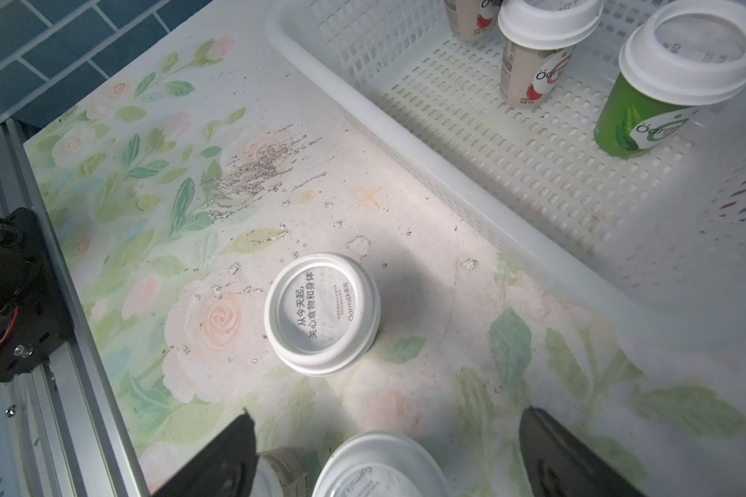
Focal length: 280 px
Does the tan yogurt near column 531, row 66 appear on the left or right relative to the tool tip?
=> right
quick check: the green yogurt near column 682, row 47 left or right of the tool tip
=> right
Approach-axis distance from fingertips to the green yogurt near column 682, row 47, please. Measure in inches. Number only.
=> 6.2
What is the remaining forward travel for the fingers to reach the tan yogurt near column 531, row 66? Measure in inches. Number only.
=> 8.2
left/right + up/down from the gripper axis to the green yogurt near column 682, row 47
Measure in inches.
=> right by 7.5 / up by 4.8
